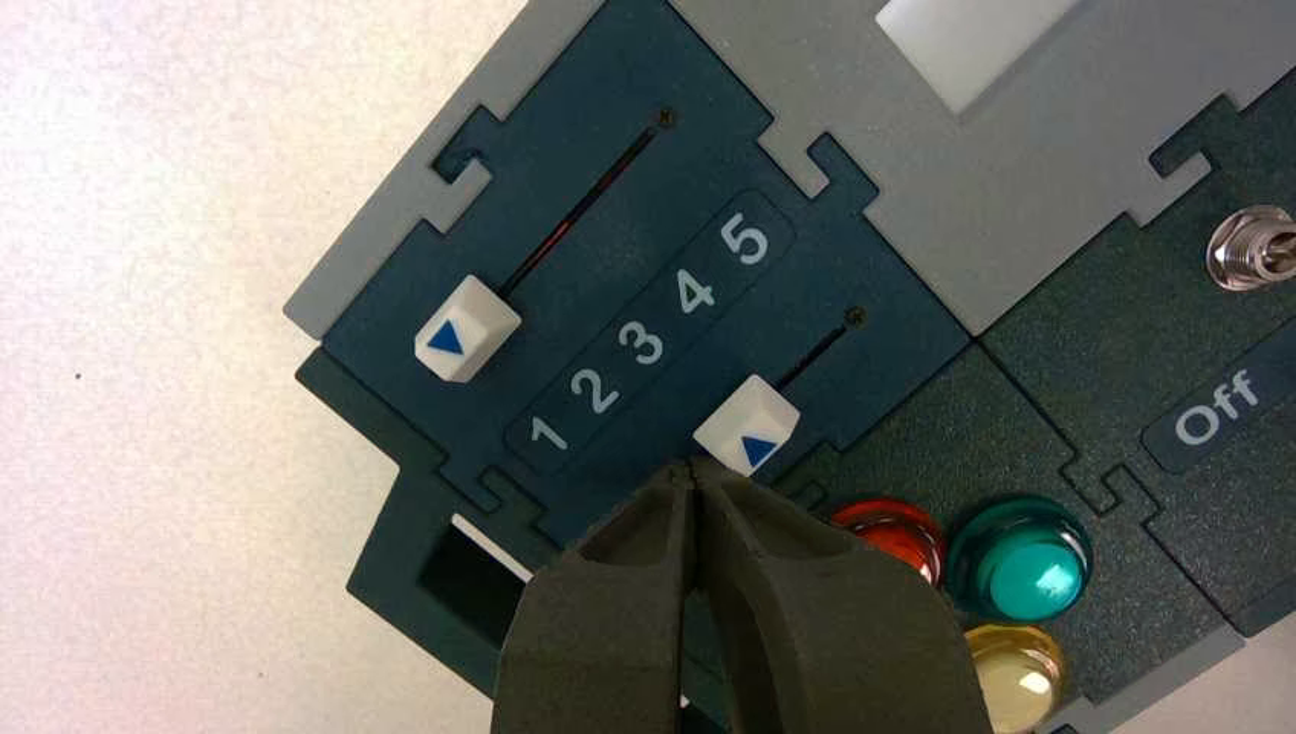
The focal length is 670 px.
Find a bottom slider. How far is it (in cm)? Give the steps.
Position in the image: (746, 427)
Edges: (717, 459), (781, 397)
Span in pixels = √((781 - 717)² + (459 - 397)²) = 89 px
True span ≈ 1.9 cm
Depth = focal length × true span / span in pixels = 670 × 1.9 / 89 = 14.3 cm
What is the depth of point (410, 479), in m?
0.151
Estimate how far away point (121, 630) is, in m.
0.272
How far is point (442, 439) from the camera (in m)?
0.148
